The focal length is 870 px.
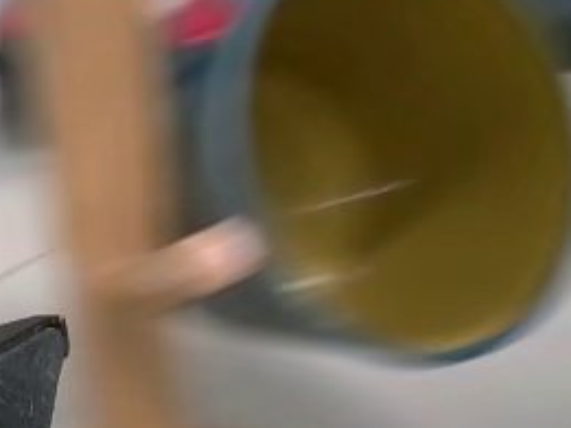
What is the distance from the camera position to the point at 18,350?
8.5cm

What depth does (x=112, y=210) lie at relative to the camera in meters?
0.171

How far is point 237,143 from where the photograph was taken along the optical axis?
0.162 meters

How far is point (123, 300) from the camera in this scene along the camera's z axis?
177mm

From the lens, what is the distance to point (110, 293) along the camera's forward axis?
176 millimetres

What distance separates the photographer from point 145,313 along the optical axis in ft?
0.592

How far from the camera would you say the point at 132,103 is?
16.6 cm

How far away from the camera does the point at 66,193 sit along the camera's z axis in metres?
0.167
